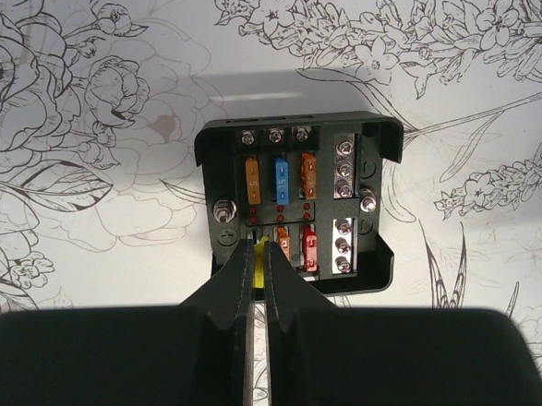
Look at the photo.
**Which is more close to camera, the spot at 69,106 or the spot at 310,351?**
The spot at 310,351

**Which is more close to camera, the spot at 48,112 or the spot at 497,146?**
The spot at 48,112

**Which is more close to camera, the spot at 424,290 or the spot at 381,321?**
The spot at 381,321

